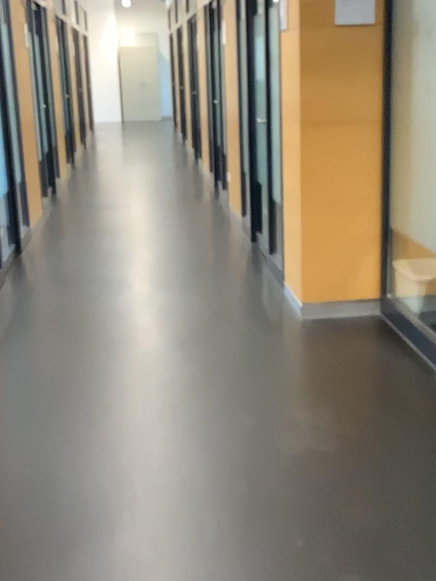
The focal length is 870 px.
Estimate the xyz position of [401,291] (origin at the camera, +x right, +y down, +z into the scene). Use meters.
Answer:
(1.05, 0.00, 4.94)

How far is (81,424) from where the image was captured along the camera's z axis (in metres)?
3.54

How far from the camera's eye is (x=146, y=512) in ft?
9.25

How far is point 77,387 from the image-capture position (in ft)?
12.9

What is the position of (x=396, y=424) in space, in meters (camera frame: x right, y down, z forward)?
(0.71, 0.53, 3.45)

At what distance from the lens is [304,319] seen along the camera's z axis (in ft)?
15.9

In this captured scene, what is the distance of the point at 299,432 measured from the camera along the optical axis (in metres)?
3.40

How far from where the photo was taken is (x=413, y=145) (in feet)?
15.1

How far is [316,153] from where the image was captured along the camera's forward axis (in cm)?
464

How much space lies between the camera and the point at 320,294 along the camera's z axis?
4928 millimetres

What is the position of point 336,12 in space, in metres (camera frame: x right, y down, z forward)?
(0.61, -1.45, 4.47)

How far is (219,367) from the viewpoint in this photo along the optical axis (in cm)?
415
